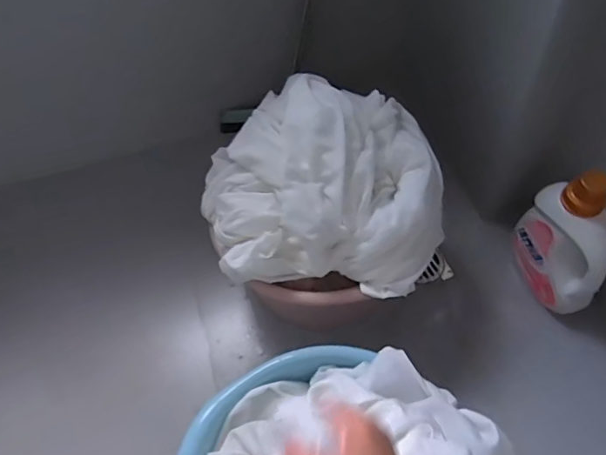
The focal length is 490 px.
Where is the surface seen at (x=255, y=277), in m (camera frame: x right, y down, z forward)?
(-0.064, 0.068, 0.669)

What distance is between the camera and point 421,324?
895 millimetres

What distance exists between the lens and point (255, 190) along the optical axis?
0.668 metres

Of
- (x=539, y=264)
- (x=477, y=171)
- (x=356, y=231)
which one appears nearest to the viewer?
(x=356, y=231)

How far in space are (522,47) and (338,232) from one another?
363 millimetres

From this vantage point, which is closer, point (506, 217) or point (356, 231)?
point (356, 231)

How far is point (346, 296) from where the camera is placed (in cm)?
66.6

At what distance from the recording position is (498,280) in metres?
0.866

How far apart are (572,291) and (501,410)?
23.8 centimetres

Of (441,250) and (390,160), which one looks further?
(441,250)

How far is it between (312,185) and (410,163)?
143 mm

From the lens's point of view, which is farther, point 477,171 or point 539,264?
point 477,171

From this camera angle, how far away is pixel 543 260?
0.773m

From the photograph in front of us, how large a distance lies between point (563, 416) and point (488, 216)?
35.0 cm

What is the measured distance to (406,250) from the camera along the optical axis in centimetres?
64.6

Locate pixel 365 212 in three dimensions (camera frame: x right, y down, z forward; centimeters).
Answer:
(8.0, -1.9, 63.2)

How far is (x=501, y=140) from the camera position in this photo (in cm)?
78.9

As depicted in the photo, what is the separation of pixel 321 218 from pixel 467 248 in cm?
39.7

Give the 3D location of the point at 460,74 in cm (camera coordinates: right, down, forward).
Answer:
(25.6, -24.9, 79.6)

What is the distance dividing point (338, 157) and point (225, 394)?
324mm

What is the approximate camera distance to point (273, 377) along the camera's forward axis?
62.6cm

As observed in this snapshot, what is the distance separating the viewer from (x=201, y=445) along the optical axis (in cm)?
58.5

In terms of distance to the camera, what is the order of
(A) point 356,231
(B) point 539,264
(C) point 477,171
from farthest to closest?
(C) point 477,171 > (B) point 539,264 > (A) point 356,231
